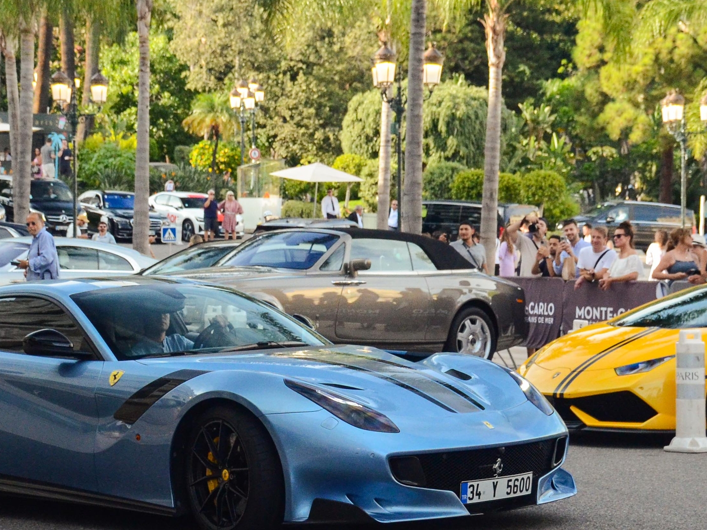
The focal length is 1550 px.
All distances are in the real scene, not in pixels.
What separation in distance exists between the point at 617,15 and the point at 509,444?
28.6 meters

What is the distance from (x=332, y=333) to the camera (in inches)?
661

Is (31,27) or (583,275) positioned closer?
(583,275)

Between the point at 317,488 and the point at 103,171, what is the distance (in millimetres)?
60138

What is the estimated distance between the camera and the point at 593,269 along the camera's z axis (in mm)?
18656

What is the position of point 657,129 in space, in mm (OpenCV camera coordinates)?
(13140, -5835, 68655)

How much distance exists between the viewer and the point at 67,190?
160ft

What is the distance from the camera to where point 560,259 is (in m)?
20.8

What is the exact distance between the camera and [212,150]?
72.4 metres

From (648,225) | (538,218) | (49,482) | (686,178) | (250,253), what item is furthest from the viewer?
(686,178)

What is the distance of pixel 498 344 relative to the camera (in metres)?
18.3

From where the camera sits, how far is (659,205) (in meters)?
54.2

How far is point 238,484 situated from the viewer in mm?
7458

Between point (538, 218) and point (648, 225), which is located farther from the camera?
point (648, 225)

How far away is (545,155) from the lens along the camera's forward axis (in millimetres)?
72606

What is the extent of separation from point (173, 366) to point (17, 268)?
1209 centimetres

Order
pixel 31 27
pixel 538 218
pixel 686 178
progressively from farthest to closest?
pixel 686 178 → pixel 31 27 → pixel 538 218

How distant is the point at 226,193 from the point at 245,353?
125 feet

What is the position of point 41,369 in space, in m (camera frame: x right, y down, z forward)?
(-1.68, 0.56, 8.28)

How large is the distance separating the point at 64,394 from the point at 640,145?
2704 inches

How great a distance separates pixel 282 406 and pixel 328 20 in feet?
119

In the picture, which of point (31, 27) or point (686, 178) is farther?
point (686, 178)

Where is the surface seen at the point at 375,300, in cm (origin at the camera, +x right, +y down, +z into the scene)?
(24, 39, 1713)
